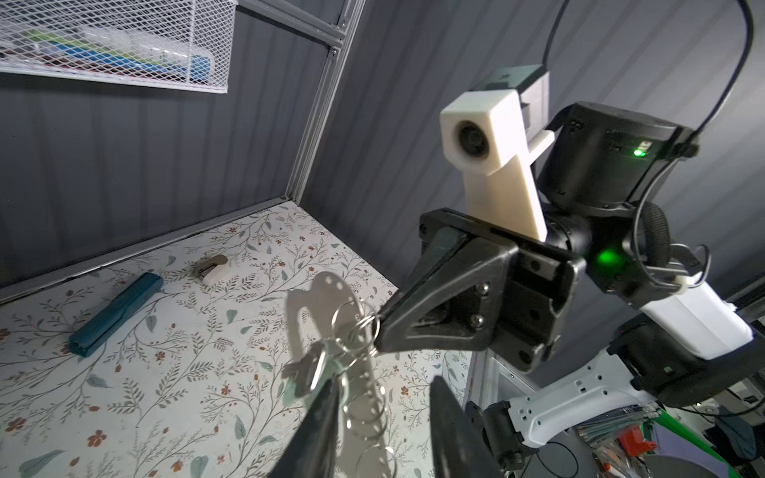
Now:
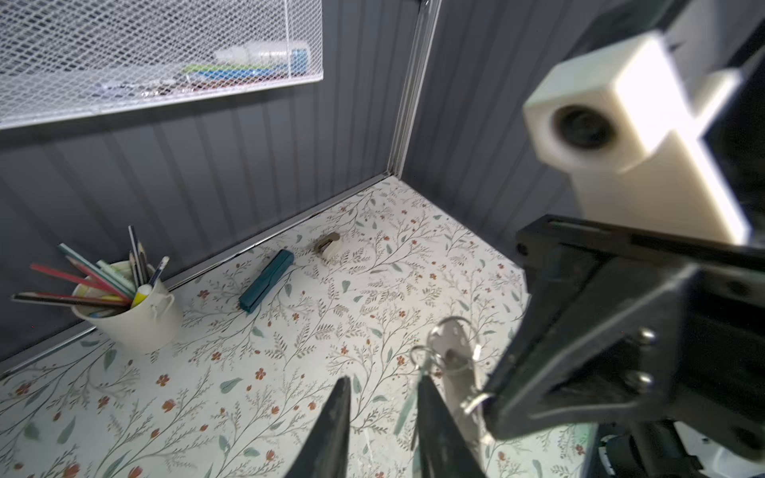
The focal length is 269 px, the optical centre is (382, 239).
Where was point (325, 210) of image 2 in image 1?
[209, 230]
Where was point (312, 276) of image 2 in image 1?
[187, 306]
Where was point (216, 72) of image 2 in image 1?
[82, 50]
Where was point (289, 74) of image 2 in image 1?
[188, 79]
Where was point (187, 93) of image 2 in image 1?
[34, 65]
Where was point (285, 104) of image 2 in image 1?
[171, 106]
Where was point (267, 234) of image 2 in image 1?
[122, 253]
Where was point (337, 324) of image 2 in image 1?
[218, 361]
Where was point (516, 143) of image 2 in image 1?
[405, 187]
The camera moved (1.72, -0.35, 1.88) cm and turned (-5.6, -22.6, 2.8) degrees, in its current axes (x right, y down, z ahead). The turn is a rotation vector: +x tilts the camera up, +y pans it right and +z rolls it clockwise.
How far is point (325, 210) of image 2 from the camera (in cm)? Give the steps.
Match in image 1: (209, 230)
Lens distortion: small
With the camera's turn undone = (209, 230) rotated by (5.6, 22.6, -2.8) degrees = (333, 211)
Parallax in x = 333 − 325 = 8 px, too small to triangulate
Depth by eye ≈ 72.7 cm
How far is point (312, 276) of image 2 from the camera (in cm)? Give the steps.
Match in image 1: (187, 306)
Lens distortion: small
With the camera's turn undone = (187, 306) rotated by (5.6, 22.6, -2.8) degrees = (322, 275)
Parallax in x = 322 − 312 = 10 px
Pixels from centre = 322 − 382 = -60 px
Depth = (focal length × move right − pixels from centre × move ahead) / parallax = (269 × 1.72 − (-60) × 1.88) / 10 = (462.68 − (-112.8)) / 10 = 575.48 / 10 = 57.5 cm
